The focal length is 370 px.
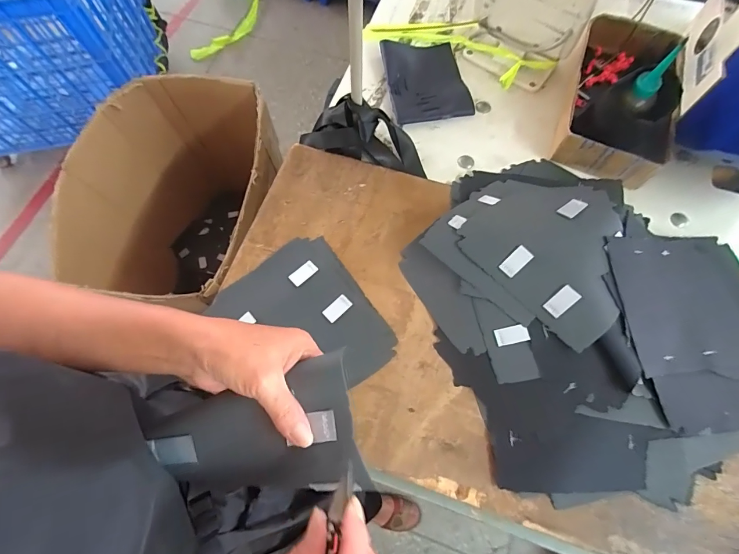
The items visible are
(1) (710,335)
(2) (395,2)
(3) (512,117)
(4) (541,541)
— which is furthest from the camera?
(2) (395,2)

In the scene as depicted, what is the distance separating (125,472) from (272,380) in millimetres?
87

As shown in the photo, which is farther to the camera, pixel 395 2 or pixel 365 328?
pixel 395 2

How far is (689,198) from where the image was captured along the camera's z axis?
0.564 m

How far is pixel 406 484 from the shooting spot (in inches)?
16.55

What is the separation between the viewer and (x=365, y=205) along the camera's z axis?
0.539 metres

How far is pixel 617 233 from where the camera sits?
1.478ft

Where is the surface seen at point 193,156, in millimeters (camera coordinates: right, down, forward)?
(-551, -378, 1152)

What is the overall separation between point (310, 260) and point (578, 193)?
0.369m

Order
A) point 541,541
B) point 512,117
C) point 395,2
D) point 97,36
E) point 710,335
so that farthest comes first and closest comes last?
point 97,36 → point 395,2 → point 512,117 → point 710,335 → point 541,541

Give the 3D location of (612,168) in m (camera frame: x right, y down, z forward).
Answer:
(0.354, -0.158, 0.535)

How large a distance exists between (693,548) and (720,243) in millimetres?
404

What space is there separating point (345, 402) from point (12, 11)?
1.655 meters

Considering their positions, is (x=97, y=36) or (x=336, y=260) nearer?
(x=336, y=260)

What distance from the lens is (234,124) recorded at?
1043 mm

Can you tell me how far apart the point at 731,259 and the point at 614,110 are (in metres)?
0.276

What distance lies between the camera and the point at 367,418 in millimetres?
437

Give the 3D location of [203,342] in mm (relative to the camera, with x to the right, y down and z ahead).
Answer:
(-111, 43, 244)

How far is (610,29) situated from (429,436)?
72.2 centimetres

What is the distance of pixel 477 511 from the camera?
0.413m

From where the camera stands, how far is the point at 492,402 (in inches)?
17.26

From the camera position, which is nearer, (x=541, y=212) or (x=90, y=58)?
(x=541, y=212)

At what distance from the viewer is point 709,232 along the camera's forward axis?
1.780ft
